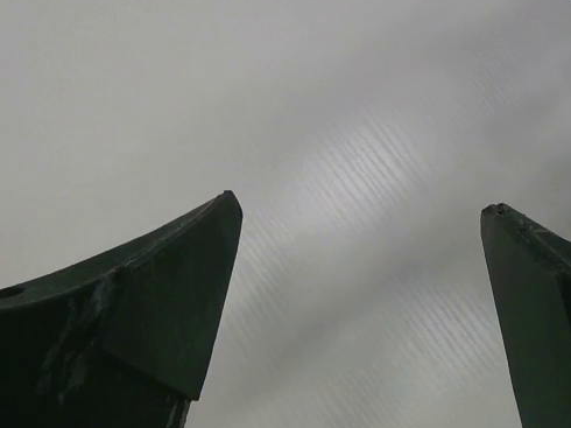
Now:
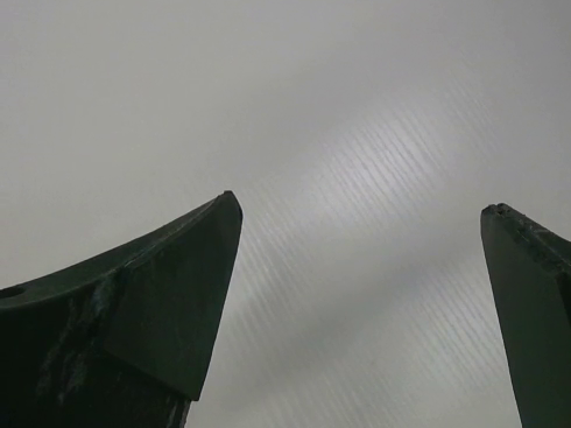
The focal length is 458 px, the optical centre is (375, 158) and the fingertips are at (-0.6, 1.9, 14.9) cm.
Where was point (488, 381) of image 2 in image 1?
[467, 384]
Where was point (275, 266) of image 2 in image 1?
[269, 269]
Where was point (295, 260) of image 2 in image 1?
[288, 263]
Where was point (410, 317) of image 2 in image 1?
[388, 324]
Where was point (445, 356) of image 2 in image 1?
[423, 360]
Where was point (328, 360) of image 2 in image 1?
[322, 363]
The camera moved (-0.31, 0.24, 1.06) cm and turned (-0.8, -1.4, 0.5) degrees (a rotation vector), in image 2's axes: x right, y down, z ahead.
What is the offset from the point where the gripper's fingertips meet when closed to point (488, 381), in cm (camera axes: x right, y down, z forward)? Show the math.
In image 1: (467, 384)
Lens distortion: small
With the camera's turn undone = (467, 384) rotated by (0.8, 1.4, -0.5) degrees = (480, 376)
Parallax in x = 480 − 488 = -8 px, too small to triangulate
Depth by eye ≈ 25.0 cm
Right of the camera = (x − centre x) × depth ÷ focal length = (488 − 375) × 25.0 ÷ 458 = 6.2 cm
Down from the camera = (y − centre y) × depth ÷ focal length = (381 − 158) × 25.0 ÷ 458 = 12.2 cm
Offset = (right, down, depth) − fingertips = (6.2, 12.2, 25.0) − (-0.6, 1.9, 14.9) = (6.8, 10.3, 10.1) cm
Would closing now pinch that exact spot? no
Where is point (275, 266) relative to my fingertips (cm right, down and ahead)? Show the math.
In image 1: (269, 269)
Lens distortion: small
With the camera's turn undone = (269, 269) rotated by (0.8, 1.4, -0.5) degrees = (282, 263)
Parallax in x = 282 − 275 = 7 px, too small to triangulate
Depth by eye ≈ 24.6 cm
Right of the camera = (x − centre x) × depth ÷ focal length = (275 − 375) × 24.6 ÷ 458 = -5.4 cm
Down from the camera = (y − centre y) × depth ÷ focal length = (266 − 158) × 24.6 ÷ 458 = 5.8 cm
Offset = (right, down, depth) − fingertips = (-5.4, 5.8, 24.6) − (-0.6, 1.9, 14.9) = (-4.8, 3.9, 9.7) cm
Would closing now pinch that exact spot? no
